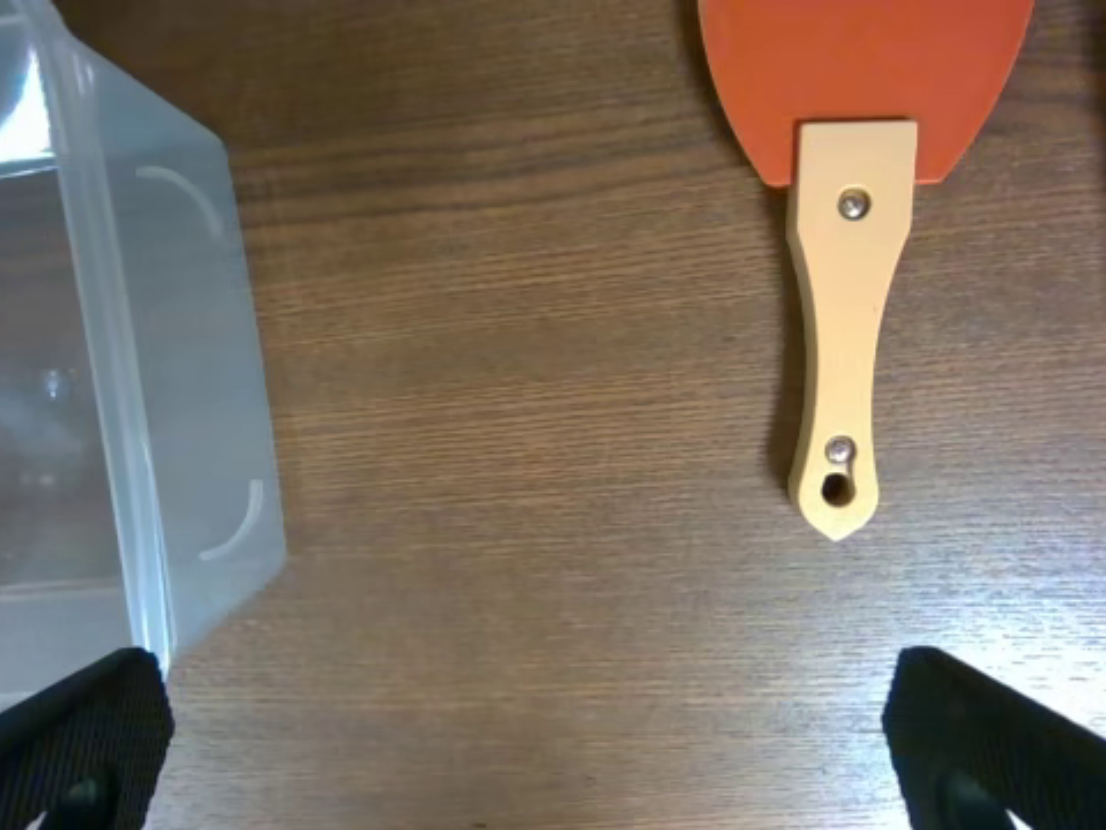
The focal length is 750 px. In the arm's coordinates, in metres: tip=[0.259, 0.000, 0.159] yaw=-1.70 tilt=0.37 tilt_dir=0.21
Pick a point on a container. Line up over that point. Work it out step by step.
Container: at (33, 510)
Where the gripper would land: (580, 473)
Offset right in the image ~ -0.217 m
Offset up in the image ~ -0.021 m
Image right, in the arm's axes = (cos(yaw), sin(yaw)) = (cos(-1.70), sin(-1.70)) = (-0.129, -0.992)
Image up, in the arm's axes = (-sin(yaw), cos(yaw)) = (0.992, -0.129)
Move = offset right * image right + offset up * image up = -0.217 * (-0.129, -0.992) + (-0.021) * (0.992, -0.129) = (0.007, 0.218) m
Target = tip + move = (0.259, 0.000) + (0.007, 0.218) = (0.266, 0.218) m
Distance to move = sqrt(0.007**2 + 0.218**2) = 0.218 m
Already lined up (within 0.02 m)? 0.218 >= 0.02, so no
